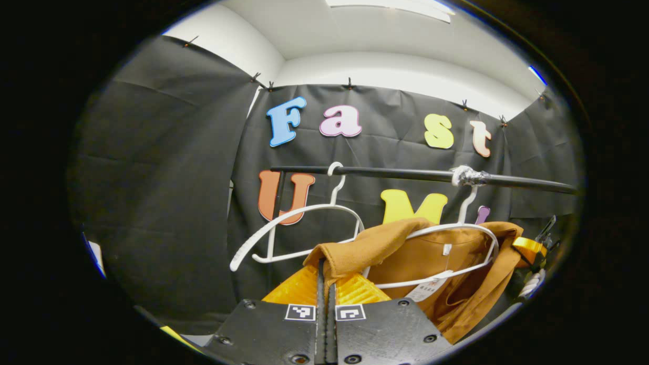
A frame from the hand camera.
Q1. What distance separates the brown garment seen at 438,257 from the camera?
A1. ~16.6 cm

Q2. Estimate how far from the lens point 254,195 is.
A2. ~82.8 cm

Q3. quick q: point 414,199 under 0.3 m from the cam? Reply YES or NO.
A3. NO

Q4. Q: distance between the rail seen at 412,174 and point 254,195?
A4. ~78.7 cm

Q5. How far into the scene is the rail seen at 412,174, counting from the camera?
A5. ~21.4 cm

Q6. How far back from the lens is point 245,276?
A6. ~72.4 cm

